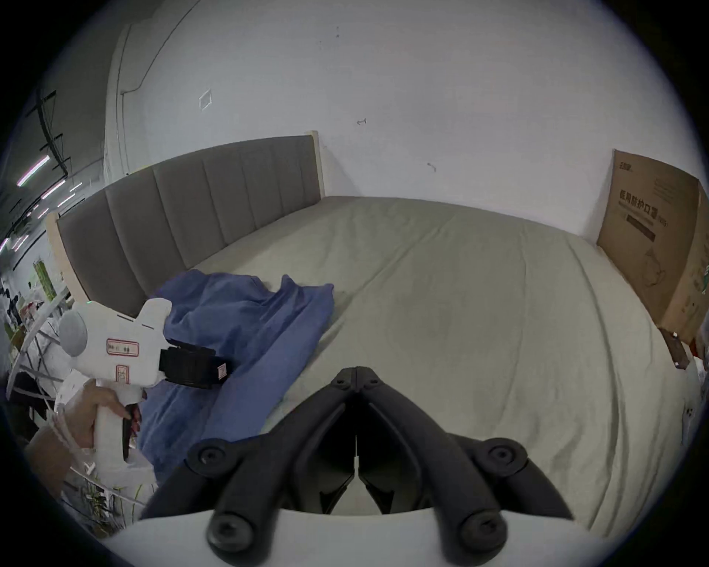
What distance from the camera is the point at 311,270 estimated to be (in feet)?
1.44

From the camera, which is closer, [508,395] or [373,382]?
[373,382]

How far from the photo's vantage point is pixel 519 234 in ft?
1.79

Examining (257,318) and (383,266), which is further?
(383,266)

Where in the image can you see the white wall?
[422,95]

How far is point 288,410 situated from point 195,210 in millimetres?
628

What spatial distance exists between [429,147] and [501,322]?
81.7 centimetres

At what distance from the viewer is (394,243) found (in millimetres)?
518

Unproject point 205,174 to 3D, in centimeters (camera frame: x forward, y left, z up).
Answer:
(48.9, 46.6, 34.4)

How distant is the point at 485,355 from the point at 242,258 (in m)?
0.59

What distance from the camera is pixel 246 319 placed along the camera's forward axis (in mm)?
307

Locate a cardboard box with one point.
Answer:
(659,245)

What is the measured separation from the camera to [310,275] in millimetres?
423

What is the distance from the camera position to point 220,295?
1.166 feet

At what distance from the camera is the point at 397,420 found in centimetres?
6.3

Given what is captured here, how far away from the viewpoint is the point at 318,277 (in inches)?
16.26

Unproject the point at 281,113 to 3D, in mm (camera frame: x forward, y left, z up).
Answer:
(904, 420, 990)

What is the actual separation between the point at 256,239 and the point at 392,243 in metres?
0.44

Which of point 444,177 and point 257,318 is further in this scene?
point 444,177
